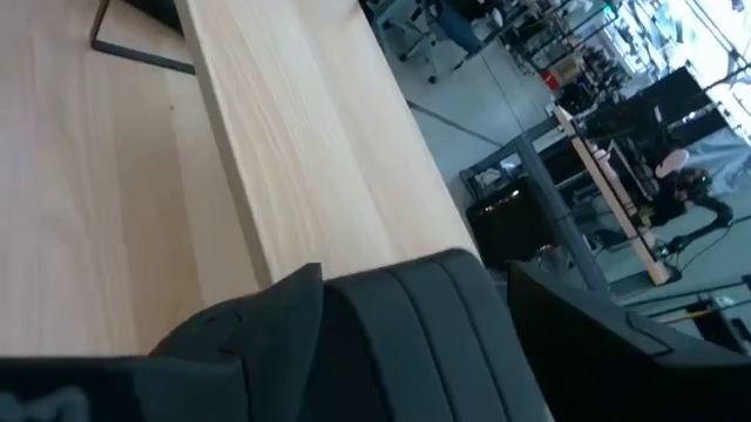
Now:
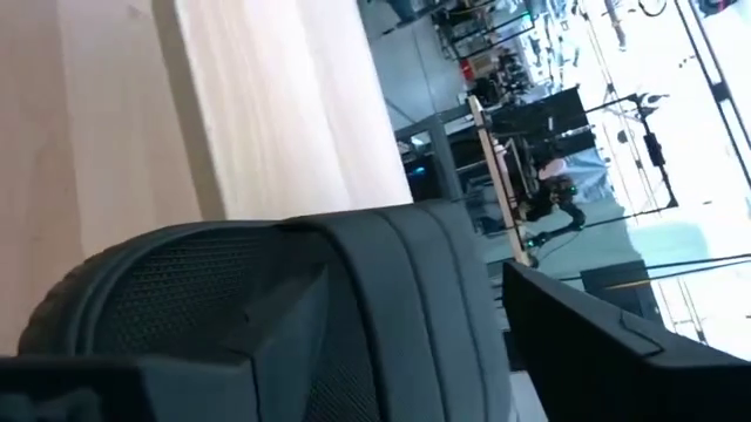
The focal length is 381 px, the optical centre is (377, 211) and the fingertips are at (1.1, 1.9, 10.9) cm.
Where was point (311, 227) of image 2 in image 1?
[330, 290]
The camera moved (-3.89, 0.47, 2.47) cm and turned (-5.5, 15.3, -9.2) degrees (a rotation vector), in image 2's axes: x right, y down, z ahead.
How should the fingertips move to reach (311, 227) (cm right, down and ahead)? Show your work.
In image 1: (330, 290)
Lens distortion: small
Without the rotation = (330, 290) rotated by (5.5, -15.3, 9.2) degrees = (212, 239)
Shift in x = 212 - 311 = -99 px
Pixels from centre = 212 - 377 = -165 px
Depth = (focal length * move right - pixels from centre * move ahead) / shift = (381 * (-3.89) - (-165) * 2.47) / (-99) = (-1482.09 - (-407.55)) / (-99) = -1074.54 / (-99) = 10.9 cm
Right of the camera = (x - centre x) * depth / focal length = (311 - 377) * 10.9 / 381 = -1.9 cm
Down from the camera = (y - centre y) * depth / focal length = (227 - 211) * 10.9 / 381 = 0.5 cm
From the fingertips = (right, down, depth) - fingertips = (-1.9, 0.5, 10.9) - (1.1, 1.9, 10.9) = (-3.0, -1.4, 0.0) cm
Would the fingertips close on that exact spot? maybe
